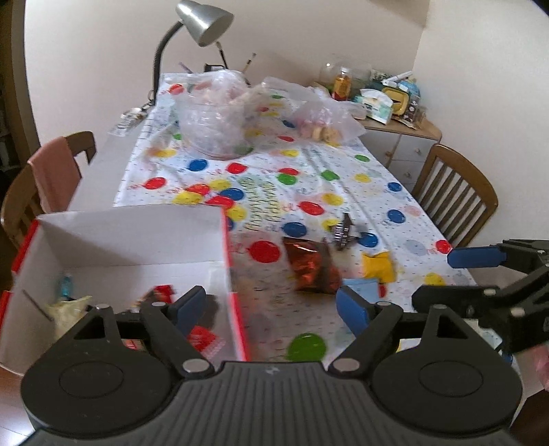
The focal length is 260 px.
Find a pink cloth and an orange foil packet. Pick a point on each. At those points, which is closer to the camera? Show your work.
Pink cloth: at (55, 171), depth: about 54.0 cm
Orange foil packet: at (310, 270), depth: about 34.0 cm
Compare the depths: 34.0 < 54.0
Closer: orange foil packet
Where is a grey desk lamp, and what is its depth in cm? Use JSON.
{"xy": [202, 20], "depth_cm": 51.6}
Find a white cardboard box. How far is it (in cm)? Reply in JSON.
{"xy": [137, 240], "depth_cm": 31.7}
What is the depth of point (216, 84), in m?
0.52
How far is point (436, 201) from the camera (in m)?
1.08
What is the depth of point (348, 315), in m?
0.12
